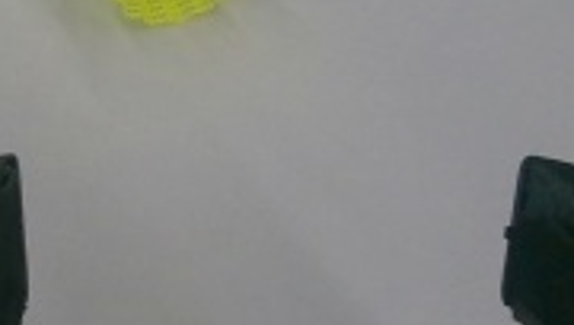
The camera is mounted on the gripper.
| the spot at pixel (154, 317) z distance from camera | 7.6 inches |
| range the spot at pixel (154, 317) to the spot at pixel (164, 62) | 3.6 inches |
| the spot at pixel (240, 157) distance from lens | 9.1 inches |
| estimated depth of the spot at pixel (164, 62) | 9.4 inches |
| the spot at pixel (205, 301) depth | 7.9 inches |
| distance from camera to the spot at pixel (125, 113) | 8.8 inches |
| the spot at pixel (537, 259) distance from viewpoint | 3.7 inches |
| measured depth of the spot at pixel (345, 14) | 11.3 inches |
